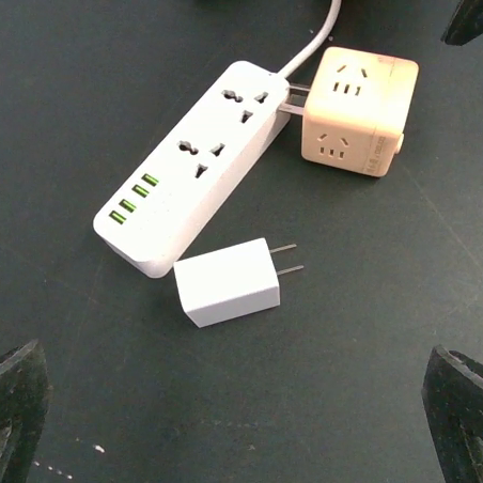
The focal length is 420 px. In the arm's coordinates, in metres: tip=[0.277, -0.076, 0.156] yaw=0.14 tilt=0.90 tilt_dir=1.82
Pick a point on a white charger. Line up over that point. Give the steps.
White charger: at (226, 280)
Spot straight below the gripper: (278, 408)
Error right in the image ≈ -0.021 m
Error up in the image ≈ 0.058 m
Image right, in the arm's axes = (cos(yaw), sin(yaw)) = (cos(0.14), sin(0.14)) = (0.990, 0.140)
Image up, in the arm's axes = (-sin(yaw), cos(yaw)) = (-0.140, 0.990)
Move = error right × image right + error up × image up = -0.021 × (0.990, 0.140) + 0.058 × (-0.140, 0.990) = (-0.029, 0.054) m
New position = tip + move = (0.277, -0.076) + (-0.029, 0.054) = (0.248, -0.022) m
Distance to move = √((-0.029)² + 0.054²) = 0.061 m
Lined up to begin with (within 0.02 m)? 0.061 ≥ 0.02, so no
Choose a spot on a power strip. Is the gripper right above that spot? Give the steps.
Power strip: at (197, 178)
Spot straight below the gripper: (278, 408)
Error right in the image ≈ -0.044 m
Error up in the image ≈ 0.130 m
Image right, in the arm's axes = (cos(yaw), sin(yaw)) = (cos(0.14), sin(0.14)) = (0.990, 0.140)
Image up, in the arm's axes = (-sin(yaw), cos(yaw)) = (-0.140, 0.990)
Move = error right × image right + error up × image up = -0.044 × (0.990, 0.140) + 0.130 × (-0.140, 0.990) = (-0.062, 0.123) m
New position = tip + move = (0.277, -0.076) + (-0.062, 0.123) = (0.215, 0.047) m
Distance to move = √((-0.062)² + 0.123²) = 0.138 m
Lined up (within 0.02 m)? 0.138 ≥ 0.02, so no
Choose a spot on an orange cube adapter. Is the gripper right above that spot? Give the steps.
Orange cube adapter: at (359, 114)
Spot straight below the gripper: (278, 408)
Error right in the image ≈ 0.055 m
Error up in the image ≈ 0.151 m
Image right, in the arm's axes = (cos(yaw), sin(yaw)) = (cos(0.14), sin(0.14)) = (0.990, 0.140)
Image up, in the arm's axes = (-sin(yaw), cos(yaw)) = (-0.140, 0.990)
Move = error right × image right + error up × image up = 0.055 × (0.990, 0.140) + 0.151 × (-0.140, 0.990) = (0.033, 0.157) m
New position = tip + move = (0.277, -0.076) + (0.033, 0.157) = (0.310, 0.081) m
Distance to move = √(0.033² + 0.157²) = 0.160 m
Lined up (within 0.02 m)? 0.160 ≥ 0.02, so no
